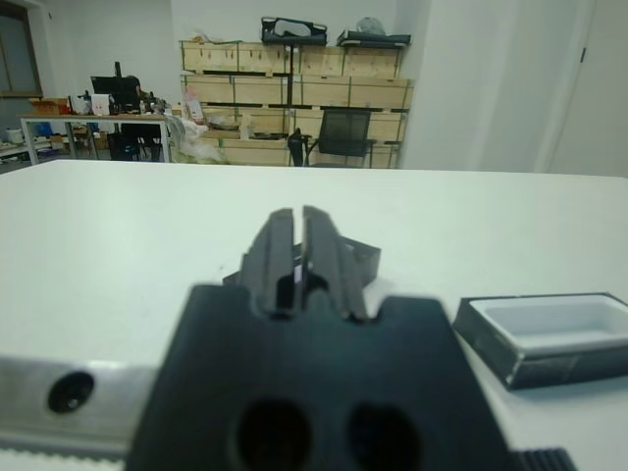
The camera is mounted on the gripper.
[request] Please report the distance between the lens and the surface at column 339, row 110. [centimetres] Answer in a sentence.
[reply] The camera sees the surface at column 339, row 110 at a depth of 229.8 centimetres.
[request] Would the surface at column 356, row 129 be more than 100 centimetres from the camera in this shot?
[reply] Yes.
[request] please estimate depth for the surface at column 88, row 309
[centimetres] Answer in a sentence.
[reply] From where the picture was taken, the surface at column 88, row 309 is about 19.1 centimetres away.
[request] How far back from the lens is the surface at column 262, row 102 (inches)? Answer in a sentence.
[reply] In camera coordinates, the surface at column 262, row 102 has a depth of 101.0 inches.
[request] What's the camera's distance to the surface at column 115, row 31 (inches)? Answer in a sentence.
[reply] Relative to the camera, the surface at column 115, row 31 sits at a depth of 118.6 inches.
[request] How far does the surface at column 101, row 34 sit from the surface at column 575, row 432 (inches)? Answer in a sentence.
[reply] Taking depth into account, the surface at column 575, row 432 and the surface at column 101, row 34 are 168.7 inches apart.
